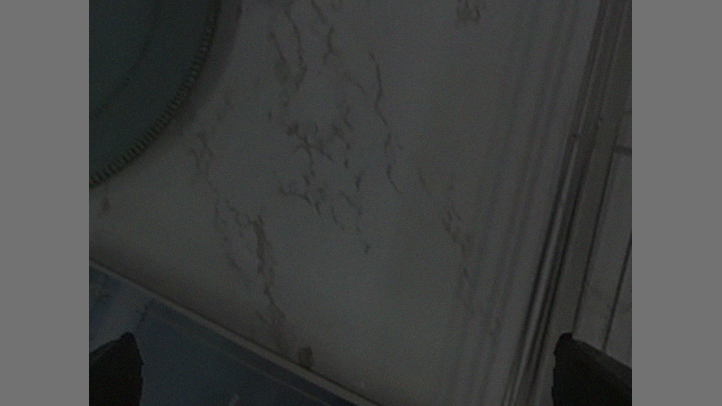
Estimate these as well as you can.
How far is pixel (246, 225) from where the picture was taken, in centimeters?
35.6 cm
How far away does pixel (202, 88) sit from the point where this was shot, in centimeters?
35.8 cm
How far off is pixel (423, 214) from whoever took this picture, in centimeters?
36.6 cm
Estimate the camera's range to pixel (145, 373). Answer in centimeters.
32.6 cm
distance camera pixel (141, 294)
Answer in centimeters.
32.5 cm
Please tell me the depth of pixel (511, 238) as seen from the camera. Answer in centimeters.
37.0 cm
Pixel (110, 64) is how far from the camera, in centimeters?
34.7 cm
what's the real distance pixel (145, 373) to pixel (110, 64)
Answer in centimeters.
14.5 cm
